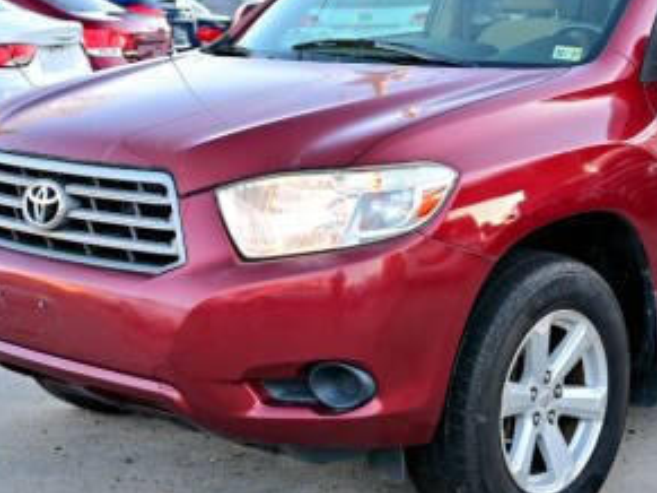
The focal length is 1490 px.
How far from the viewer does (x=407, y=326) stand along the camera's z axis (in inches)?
141

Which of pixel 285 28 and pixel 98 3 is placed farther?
pixel 98 3

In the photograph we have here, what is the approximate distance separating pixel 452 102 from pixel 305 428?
0.93m

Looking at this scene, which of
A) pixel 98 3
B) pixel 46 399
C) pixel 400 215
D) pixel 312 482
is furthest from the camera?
pixel 98 3

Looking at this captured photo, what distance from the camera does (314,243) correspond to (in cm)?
357

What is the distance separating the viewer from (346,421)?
3.60 meters

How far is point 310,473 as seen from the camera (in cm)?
459

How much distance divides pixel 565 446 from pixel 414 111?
103cm

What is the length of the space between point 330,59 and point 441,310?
130 centimetres

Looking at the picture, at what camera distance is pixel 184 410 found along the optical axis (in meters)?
3.66

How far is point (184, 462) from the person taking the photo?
4.68 metres

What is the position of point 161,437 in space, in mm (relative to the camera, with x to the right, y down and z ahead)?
(-535, 612, 4921)

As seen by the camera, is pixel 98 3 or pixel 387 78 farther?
pixel 98 3

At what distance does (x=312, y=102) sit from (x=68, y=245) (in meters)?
0.73

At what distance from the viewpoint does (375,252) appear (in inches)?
139

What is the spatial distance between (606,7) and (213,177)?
4.84ft

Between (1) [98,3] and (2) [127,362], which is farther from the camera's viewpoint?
(1) [98,3]

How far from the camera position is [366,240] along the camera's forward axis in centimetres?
357

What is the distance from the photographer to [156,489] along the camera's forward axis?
447 centimetres

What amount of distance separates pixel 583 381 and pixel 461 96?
0.87 meters

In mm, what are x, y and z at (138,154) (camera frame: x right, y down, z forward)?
(-471, -229, 3756)

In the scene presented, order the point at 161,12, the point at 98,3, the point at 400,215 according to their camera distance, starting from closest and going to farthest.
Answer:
the point at 400,215, the point at 98,3, the point at 161,12

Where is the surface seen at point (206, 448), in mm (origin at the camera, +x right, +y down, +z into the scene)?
(-381, 635, 4809)
